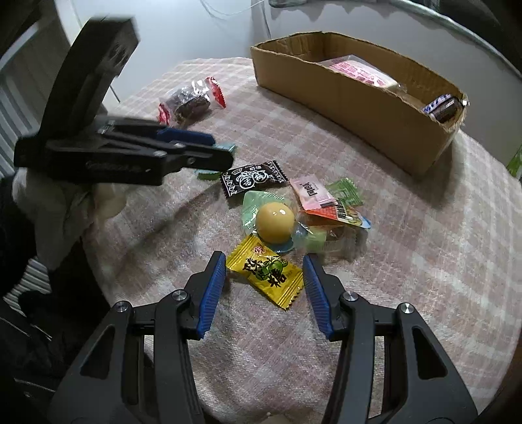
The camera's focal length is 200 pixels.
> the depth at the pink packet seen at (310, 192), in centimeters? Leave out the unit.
13.6
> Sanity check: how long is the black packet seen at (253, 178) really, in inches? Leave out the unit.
1.9
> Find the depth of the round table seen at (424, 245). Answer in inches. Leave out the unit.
4.5
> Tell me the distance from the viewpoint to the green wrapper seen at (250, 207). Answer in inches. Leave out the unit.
5.9
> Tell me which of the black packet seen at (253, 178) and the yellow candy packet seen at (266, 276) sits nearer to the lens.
yellow candy packet
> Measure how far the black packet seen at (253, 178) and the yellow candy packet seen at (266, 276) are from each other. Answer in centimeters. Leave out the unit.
7.4
